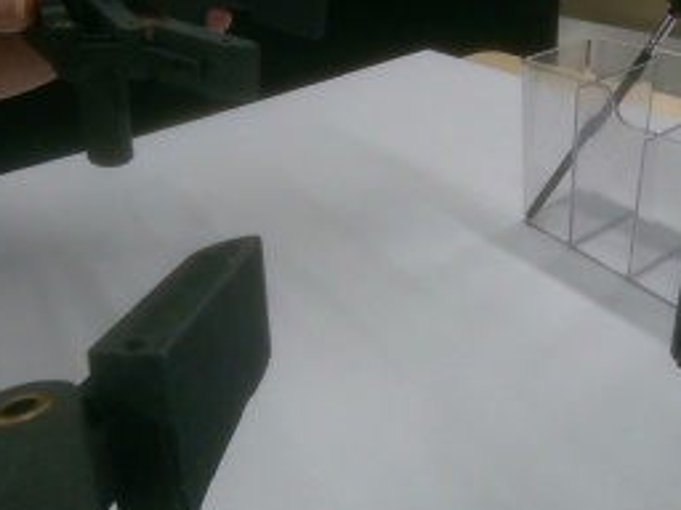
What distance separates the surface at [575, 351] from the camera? About 10.2 inches.
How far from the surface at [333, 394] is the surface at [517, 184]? About 8.2 inches.
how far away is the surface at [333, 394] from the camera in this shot About 10.4 inches.
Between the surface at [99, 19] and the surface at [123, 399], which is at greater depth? The surface at [99, 19].
